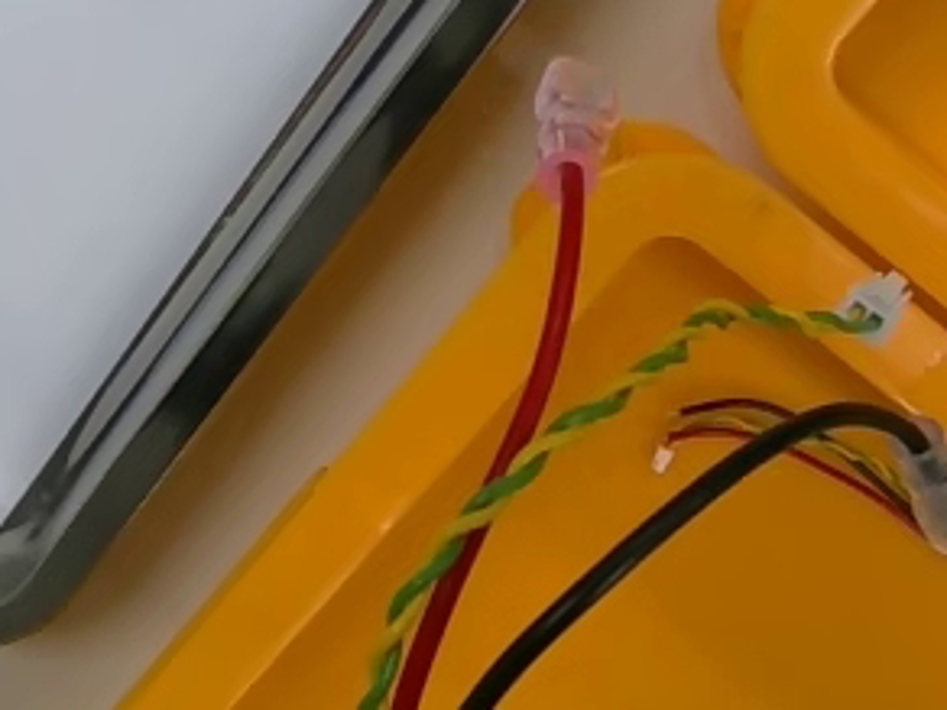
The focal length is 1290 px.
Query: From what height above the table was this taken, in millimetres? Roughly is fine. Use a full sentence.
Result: The lens's height over the table is 278 mm.
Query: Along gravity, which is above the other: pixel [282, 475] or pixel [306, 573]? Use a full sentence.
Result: The one that's higher is pixel [306, 573].
